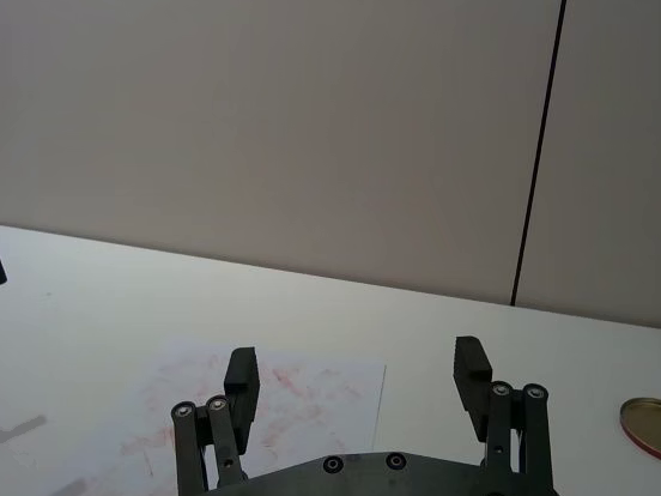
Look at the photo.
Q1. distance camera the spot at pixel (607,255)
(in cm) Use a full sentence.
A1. Relative to the camera, the spot at pixel (607,255) sits at a depth of 48.0 centimetres.

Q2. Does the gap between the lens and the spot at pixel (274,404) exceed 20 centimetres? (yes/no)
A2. yes

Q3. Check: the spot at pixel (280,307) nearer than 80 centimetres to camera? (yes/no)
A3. yes

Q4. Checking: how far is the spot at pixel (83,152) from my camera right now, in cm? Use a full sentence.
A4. The spot at pixel (83,152) has a depth from the camera of 62.1 centimetres.

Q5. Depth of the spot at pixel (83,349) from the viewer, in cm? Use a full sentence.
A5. The estimated depth of the spot at pixel (83,349) from the camera is 44.8 centimetres.

